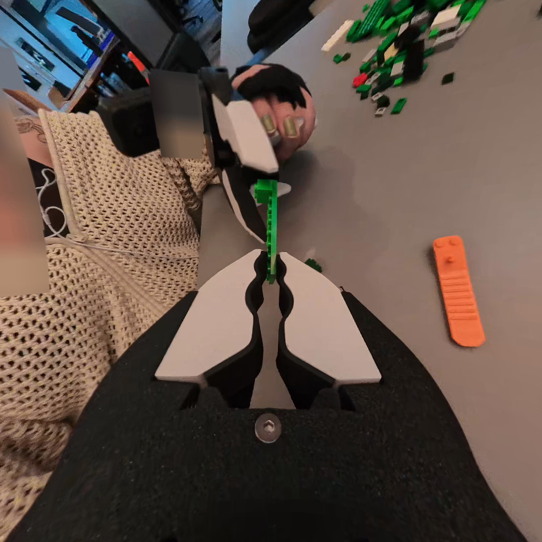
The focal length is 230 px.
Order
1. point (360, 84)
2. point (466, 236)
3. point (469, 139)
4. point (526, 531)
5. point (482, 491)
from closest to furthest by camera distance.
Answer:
point (482, 491)
point (526, 531)
point (466, 236)
point (469, 139)
point (360, 84)

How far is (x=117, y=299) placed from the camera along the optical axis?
0.282 m

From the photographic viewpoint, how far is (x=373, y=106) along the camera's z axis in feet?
0.820

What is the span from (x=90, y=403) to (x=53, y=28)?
647.2 cm

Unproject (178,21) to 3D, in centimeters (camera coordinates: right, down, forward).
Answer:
(-138.5, -374.6, 340.8)

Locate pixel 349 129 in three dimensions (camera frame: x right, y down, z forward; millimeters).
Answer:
(89, -159, 256)

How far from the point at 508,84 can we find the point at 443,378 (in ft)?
0.772

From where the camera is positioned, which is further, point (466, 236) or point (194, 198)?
point (194, 198)

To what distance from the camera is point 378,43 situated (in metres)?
0.281

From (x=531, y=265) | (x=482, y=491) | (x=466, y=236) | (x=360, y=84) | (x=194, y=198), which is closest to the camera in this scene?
(x=482, y=491)

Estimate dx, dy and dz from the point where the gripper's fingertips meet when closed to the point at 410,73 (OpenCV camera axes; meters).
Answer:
(0.140, -0.189, 0.085)

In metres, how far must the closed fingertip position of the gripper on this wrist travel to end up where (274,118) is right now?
0.104

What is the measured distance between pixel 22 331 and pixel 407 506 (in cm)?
31.1

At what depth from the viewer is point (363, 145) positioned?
0.238 meters

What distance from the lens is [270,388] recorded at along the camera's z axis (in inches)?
7.80

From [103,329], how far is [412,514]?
0.323 metres

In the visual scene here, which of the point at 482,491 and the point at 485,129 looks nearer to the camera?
the point at 482,491

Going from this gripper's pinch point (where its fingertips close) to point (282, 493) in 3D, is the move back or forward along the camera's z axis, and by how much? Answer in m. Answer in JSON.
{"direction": "back", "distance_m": 0.103}

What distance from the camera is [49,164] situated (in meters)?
0.289

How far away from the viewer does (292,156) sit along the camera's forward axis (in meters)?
0.293

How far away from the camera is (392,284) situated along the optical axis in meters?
0.176

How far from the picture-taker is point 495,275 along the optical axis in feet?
0.476

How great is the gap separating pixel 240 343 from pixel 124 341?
27.3 cm

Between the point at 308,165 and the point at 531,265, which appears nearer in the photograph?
the point at 531,265

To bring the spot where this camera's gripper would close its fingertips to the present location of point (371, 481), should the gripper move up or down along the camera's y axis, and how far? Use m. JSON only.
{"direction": "down", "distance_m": 0.049}

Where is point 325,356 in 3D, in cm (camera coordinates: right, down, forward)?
(1.6, 2.6, 6.9)

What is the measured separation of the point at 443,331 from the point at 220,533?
16.5 centimetres
